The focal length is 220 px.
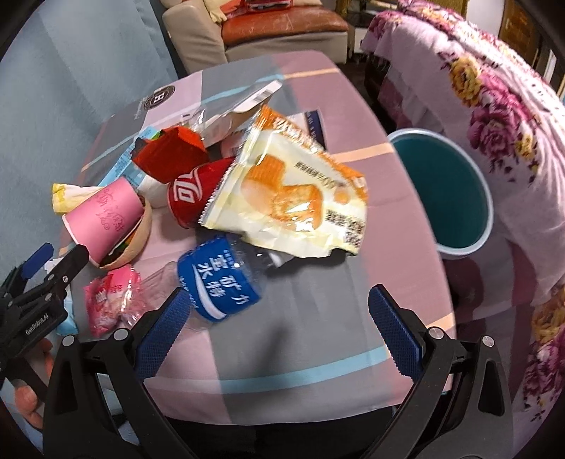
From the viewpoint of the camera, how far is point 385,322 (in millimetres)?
85

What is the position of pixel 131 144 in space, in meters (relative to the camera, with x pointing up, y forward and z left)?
(0.116, 0.236, 0.205)

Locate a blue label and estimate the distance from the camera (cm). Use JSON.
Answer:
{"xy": [222, 286], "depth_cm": 13.8}

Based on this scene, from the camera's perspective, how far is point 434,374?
4.2 centimetres

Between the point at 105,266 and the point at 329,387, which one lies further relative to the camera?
the point at 105,266

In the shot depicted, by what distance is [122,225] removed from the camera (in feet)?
0.595

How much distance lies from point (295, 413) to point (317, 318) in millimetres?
96

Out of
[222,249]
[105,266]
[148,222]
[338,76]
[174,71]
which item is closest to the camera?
[222,249]

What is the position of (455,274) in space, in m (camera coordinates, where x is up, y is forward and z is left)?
(-0.118, 0.406, -0.448)

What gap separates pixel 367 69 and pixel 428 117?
516 mm

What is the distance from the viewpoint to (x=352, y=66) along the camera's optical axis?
1095 mm

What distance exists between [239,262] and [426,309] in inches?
6.92

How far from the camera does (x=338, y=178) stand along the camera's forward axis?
175mm

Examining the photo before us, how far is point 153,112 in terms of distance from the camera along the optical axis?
1.123 feet

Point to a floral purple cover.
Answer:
[494, 88]

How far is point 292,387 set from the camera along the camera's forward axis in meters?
0.154

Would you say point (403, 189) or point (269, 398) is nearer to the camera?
point (269, 398)

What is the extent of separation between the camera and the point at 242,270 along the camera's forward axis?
14.2 centimetres

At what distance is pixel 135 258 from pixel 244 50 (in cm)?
107.7
